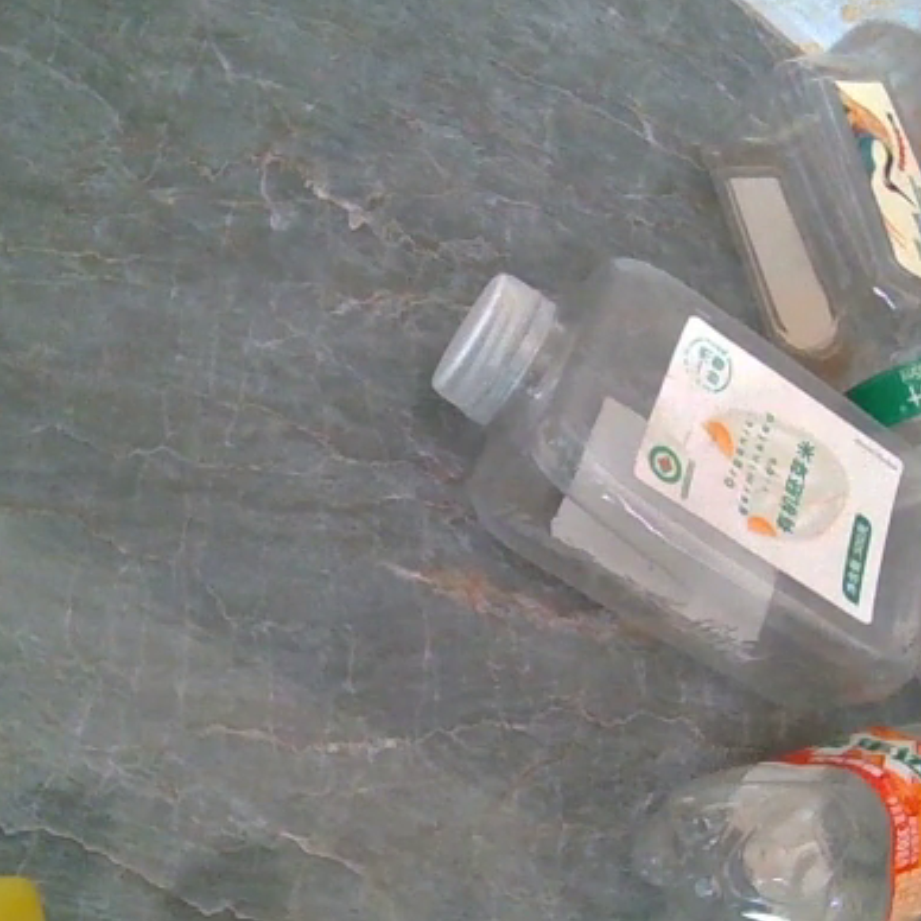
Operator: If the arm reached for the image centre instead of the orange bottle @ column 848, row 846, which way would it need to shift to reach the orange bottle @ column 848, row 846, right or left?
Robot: right
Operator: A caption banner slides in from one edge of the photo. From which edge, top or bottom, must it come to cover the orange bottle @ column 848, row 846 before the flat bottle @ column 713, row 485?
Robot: bottom
